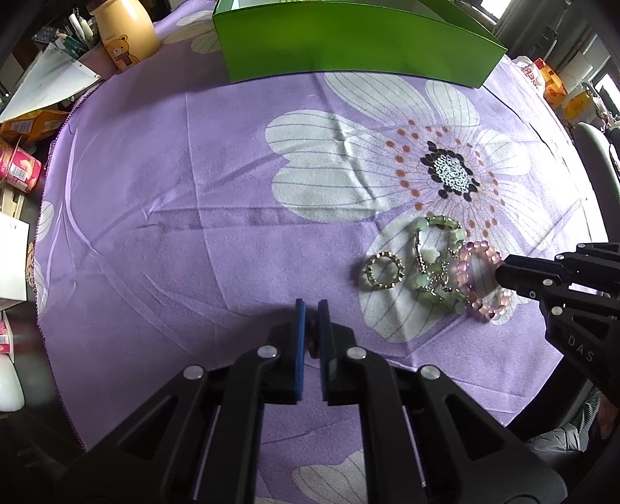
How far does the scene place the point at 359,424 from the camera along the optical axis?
113mm

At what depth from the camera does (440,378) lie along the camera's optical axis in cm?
5.6

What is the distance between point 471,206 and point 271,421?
198 millimetres

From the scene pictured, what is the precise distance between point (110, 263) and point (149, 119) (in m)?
0.127

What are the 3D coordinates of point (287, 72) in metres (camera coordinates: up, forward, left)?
(0.148, 0.164, 0.020)

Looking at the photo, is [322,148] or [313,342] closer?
[313,342]

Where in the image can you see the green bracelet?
(437, 263)

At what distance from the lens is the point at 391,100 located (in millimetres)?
165

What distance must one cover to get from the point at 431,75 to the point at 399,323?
233 mm

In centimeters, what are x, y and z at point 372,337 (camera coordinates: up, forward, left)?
(-5.2, 12.6, -3.6)

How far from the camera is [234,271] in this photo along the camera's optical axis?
13.0cm

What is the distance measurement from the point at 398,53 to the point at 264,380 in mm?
244

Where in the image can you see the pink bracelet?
[481, 279]

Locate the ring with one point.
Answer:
(384, 270)

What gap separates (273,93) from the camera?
16.1cm

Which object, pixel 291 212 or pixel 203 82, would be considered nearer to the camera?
pixel 291 212

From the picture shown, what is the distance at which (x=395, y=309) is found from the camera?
0.425ft

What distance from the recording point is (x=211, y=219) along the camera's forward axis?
13.6 centimetres

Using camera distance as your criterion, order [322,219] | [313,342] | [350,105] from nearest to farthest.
1. [313,342]
2. [322,219]
3. [350,105]

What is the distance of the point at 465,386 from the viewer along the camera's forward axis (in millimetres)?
118
